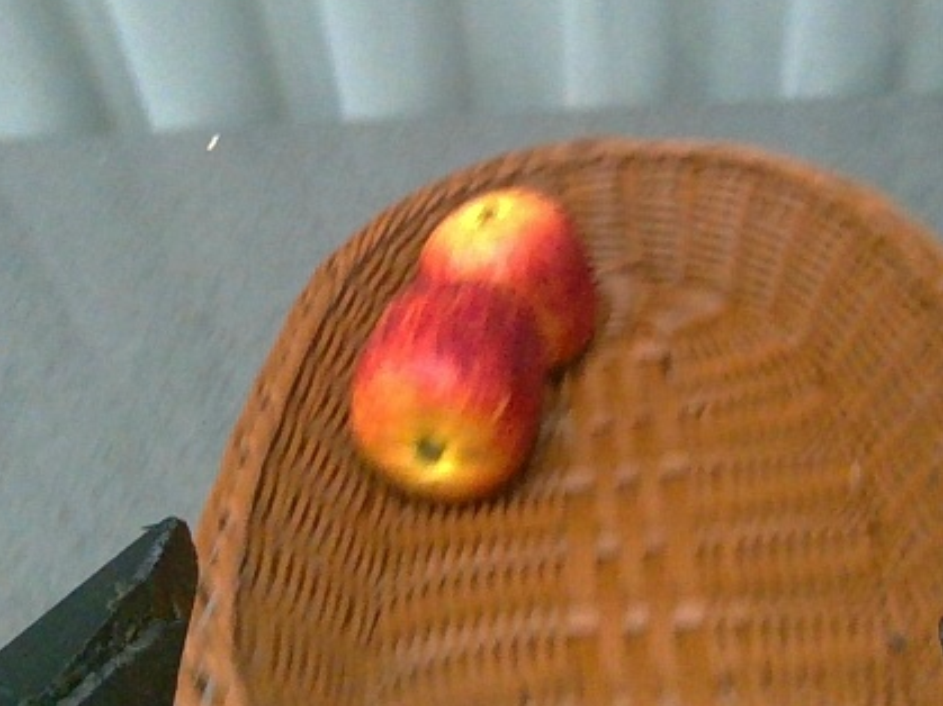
Operator: Which side is the big yellow-red apple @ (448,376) on compared to the basket @ (660,655) in the image, right or left?
(A) left
(B) right
Robot: A
Operator: width of the big yellow-red apple less than 150 millimeters?
(A) Yes
(B) No
Robot: A
Operator: Image-space vertical direction needed to move the basket @ (660,655) onto the big yellow-red apple: up or down?
(A) up
(B) down
Robot: A
